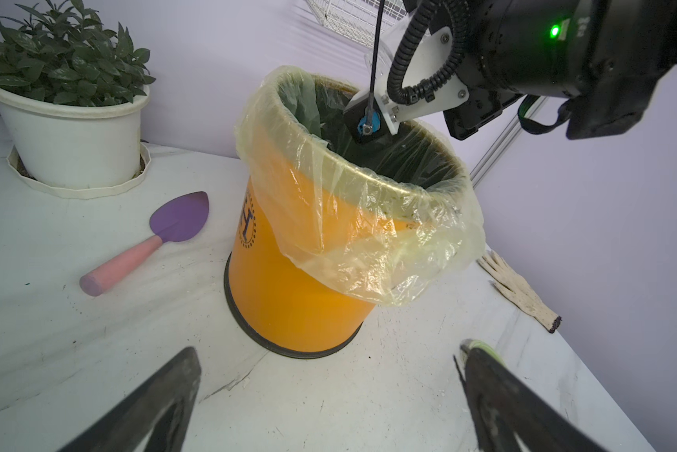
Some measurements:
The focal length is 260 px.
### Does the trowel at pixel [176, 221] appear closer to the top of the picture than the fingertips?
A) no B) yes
B

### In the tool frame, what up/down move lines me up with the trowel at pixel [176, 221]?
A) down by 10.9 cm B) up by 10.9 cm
A

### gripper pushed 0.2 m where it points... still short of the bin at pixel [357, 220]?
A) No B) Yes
A

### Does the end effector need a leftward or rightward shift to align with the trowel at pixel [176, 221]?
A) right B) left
B

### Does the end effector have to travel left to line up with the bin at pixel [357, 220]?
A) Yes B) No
B

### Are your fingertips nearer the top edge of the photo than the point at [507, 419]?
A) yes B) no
A

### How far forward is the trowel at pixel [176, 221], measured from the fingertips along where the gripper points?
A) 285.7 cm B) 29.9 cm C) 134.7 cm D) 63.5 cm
B

